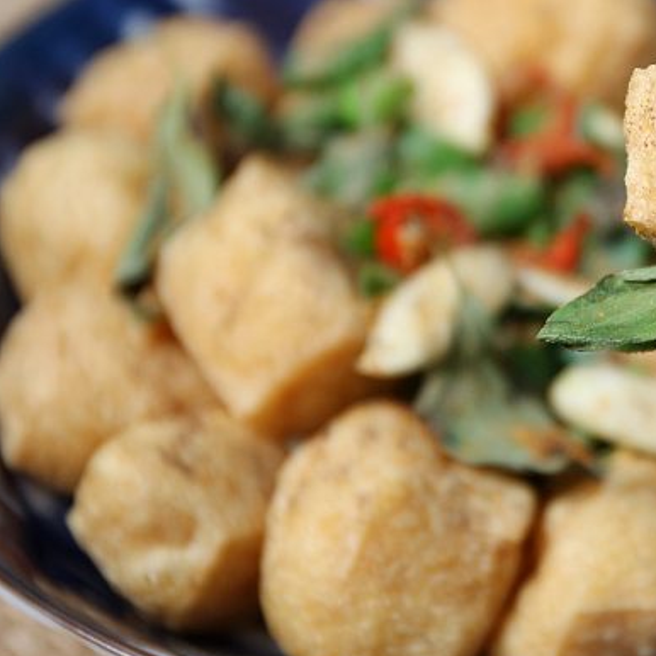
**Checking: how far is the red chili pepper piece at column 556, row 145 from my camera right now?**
Approx. 40.1 cm.

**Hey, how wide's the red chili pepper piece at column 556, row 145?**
Approx. 1.2 cm.

